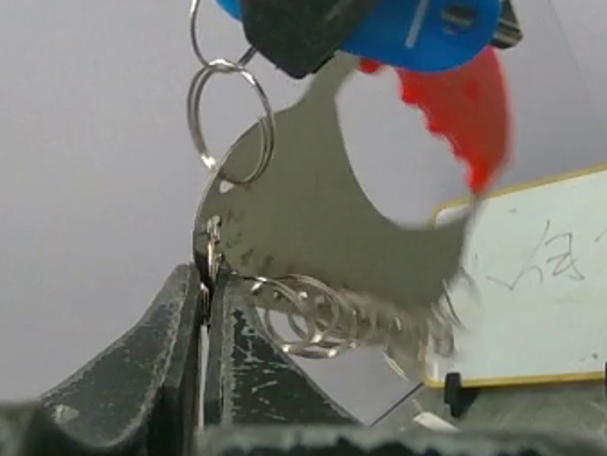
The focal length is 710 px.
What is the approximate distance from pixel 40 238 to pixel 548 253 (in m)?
0.474

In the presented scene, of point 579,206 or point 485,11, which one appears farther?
point 579,206

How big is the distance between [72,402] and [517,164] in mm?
806

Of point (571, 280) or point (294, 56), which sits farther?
point (571, 280)

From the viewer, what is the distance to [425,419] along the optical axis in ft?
2.182

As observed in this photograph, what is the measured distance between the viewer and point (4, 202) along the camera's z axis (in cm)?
59.5

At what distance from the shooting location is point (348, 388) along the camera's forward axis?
2.504ft

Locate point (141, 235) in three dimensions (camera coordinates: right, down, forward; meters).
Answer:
(-0.152, 0.007, 0.653)

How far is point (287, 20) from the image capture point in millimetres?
108

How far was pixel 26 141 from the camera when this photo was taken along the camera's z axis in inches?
23.63

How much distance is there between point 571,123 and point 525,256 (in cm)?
23.1

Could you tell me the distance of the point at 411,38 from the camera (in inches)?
4.40

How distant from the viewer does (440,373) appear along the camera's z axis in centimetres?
70.3

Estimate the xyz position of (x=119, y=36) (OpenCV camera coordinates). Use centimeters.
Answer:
(-16.8, -17.5, 62.9)

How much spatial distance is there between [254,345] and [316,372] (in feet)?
2.157

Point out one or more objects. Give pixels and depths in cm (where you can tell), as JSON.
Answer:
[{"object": "red strip", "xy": [462, 116]}, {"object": "blue-headed key", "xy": [418, 13], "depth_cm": 10.9}]

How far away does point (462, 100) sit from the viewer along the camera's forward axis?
135mm

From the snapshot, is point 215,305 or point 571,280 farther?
point 571,280
